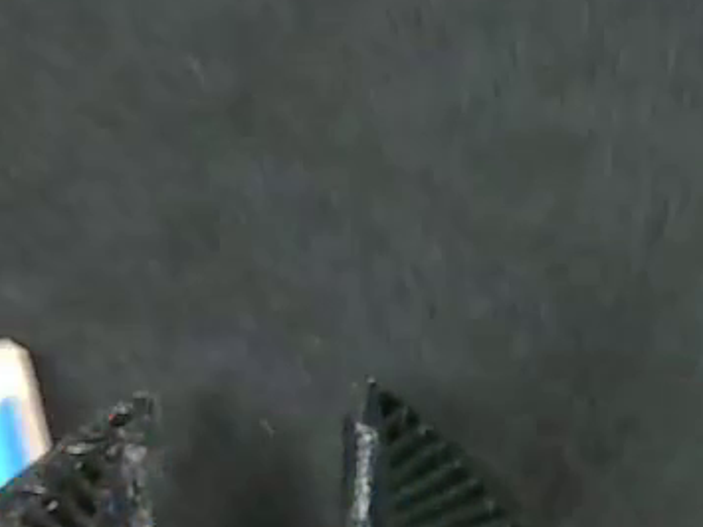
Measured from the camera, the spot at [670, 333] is 17.6 cm away.
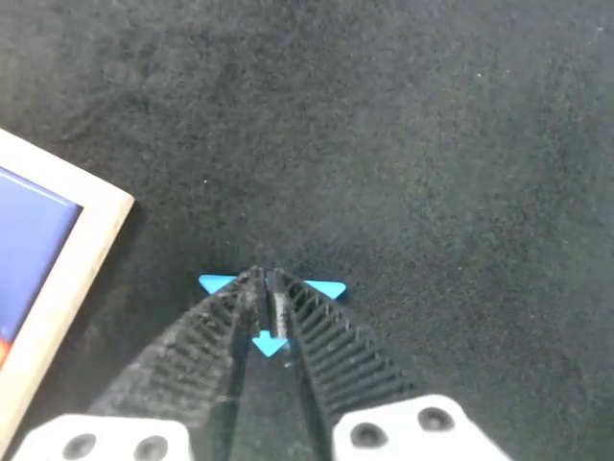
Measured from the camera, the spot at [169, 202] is 14.7 cm away.
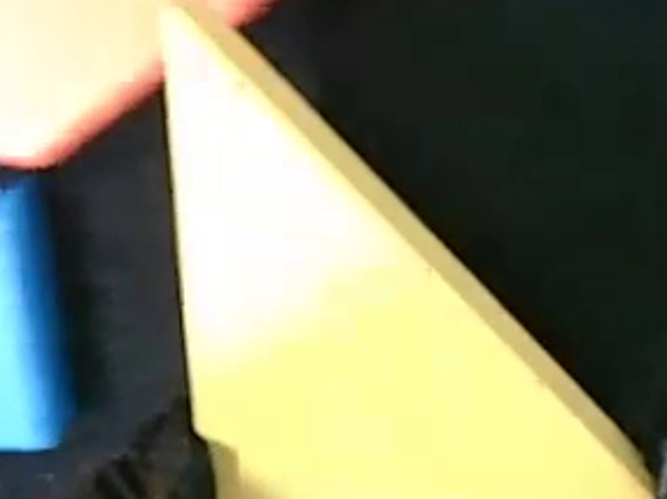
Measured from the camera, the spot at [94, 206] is 12.7 cm away.
